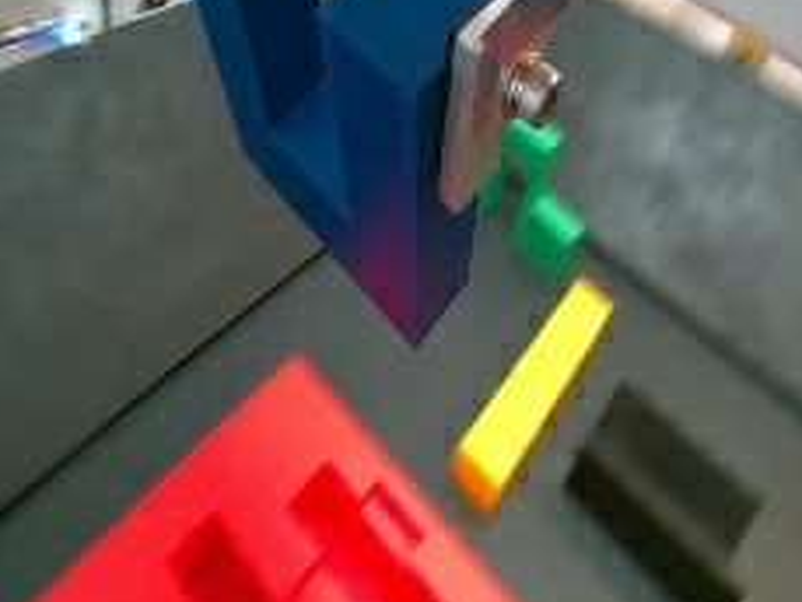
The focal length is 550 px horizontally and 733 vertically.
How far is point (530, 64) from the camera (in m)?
0.113
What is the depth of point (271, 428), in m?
0.375
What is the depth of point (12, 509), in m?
0.374
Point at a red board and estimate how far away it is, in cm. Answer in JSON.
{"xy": [288, 544], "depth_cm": 33.3}
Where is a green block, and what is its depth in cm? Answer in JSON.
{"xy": [548, 232], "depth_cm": 56.4}
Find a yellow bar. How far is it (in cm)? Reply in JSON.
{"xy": [502, 439], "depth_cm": 41.6}
